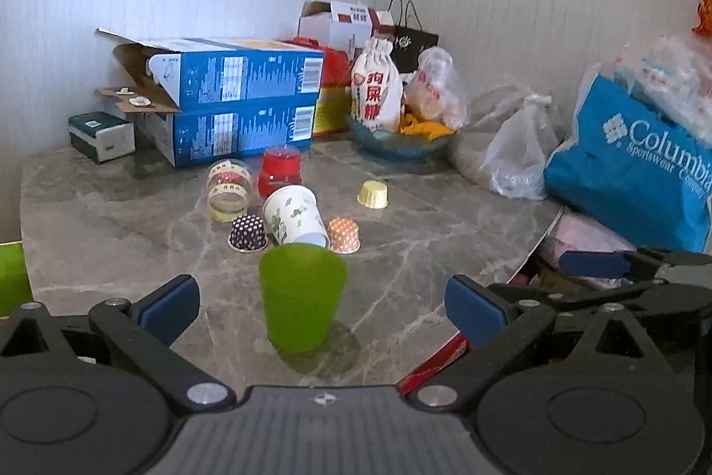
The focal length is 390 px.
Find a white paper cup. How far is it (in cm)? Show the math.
Location: (290, 211)
Edges: (269, 229), (318, 212)
Size in the image = sqrt((318 - 269)**2 + (229 - 212)**2) = 52 px
Physical size ~ 6.1 cm
Distance from the camera = focal length * physical size / size in the image = 390 * 6.1 / 52 = 45.8 cm
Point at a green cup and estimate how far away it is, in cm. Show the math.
Location: (302, 277)
Edges: (262, 297), (340, 297)
Size in the image = 340 - 262 = 78 px
Physical size ~ 6.4 cm
Distance from the camera = focal length * physical size / size in the image = 390 * 6.4 / 78 = 32.0 cm
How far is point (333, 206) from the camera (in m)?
0.592
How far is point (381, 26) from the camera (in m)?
1.039
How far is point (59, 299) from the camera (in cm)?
33.3
